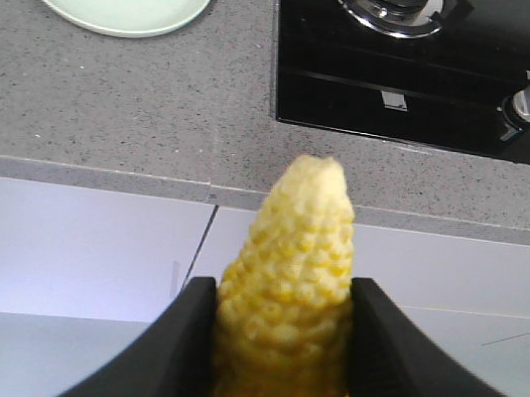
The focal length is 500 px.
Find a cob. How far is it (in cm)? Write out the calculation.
Pixel: (282, 323)
Opposite edges: (219, 301), (350, 302)
Size in the image = √((350 - 219)² + (302 - 301)²) = 131 px
Real size ≈ 2.8 cm
Distance from the camera = focal length × real size / size in the image = 500 × 2.8 / 131 = 10.7 cm
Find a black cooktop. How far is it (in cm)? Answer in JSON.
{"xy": [513, 24], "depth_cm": 70.6}
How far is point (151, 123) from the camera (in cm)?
48.2
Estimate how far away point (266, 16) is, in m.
0.59
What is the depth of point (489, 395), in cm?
7.2
